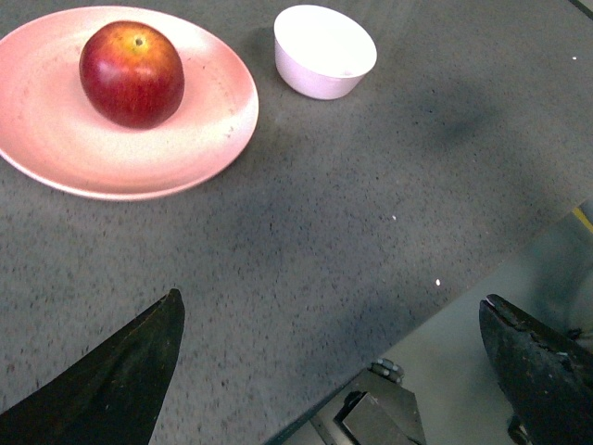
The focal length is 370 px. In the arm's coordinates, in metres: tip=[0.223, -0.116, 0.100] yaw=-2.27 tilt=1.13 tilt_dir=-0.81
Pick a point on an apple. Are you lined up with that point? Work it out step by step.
Apple: at (131, 73)
Where the gripper would land if lowered vertically: (239, 404)
Offset right in the image ≈ -0.111 m
Offset up in the image ≈ 0.206 m
Image right, in the arm's axes = (cos(yaw), sin(yaw)) = (cos(-2.27), sin(-2.27)) = (-0.644, -0.765)
Image up, in the arm's axes = (-sin(yaw), cos(yaw)) = (0.765, -0.644)
Move = offset right · image right + offset up · image up = -0.111 · (-0.644, -0.765) + 0.206 · (0.765, -0.644) = (0.229, -0.048) m
Goal = tip + move = (0.223, -0.116) + (0.229, -0.048) = (0.452, -0.164) m
Length of the move = √(0.229² + (-0.048)²) = 0.234 m
Lined up (within 0.02 m)? 0.234 ≥ 0.02, so no
